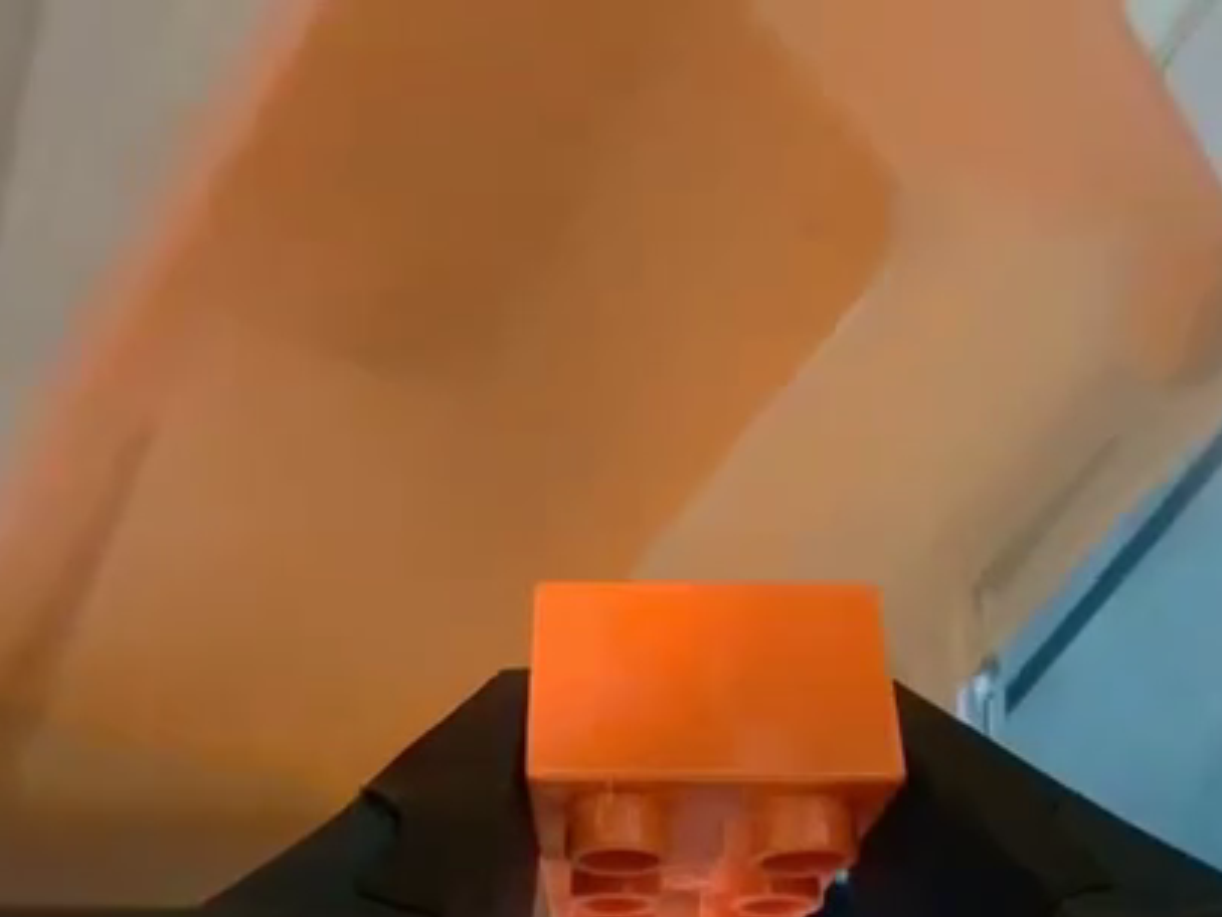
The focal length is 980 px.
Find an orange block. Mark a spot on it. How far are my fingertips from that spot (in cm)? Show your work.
Where the fingertips would meet: pixel (692, 722), depth ≈ 11.0 cm
Orange block: pixel (710, 752), depth ≈ 7.9 cm
Ahead = object depth - fingertip depth = 7.9 - 11.0 = -3.1 cm
Right of the fingertips ≈ -0.1 cm
Down from the fingertips ≈ -0.3 cm
Distance = √(ahead² + right² + down²) = √((-3.1)² + (-0.1)² + (-0.3)²) = 3.1 cm
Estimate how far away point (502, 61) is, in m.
0.145
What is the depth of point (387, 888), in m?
0.061
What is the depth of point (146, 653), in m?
0.180
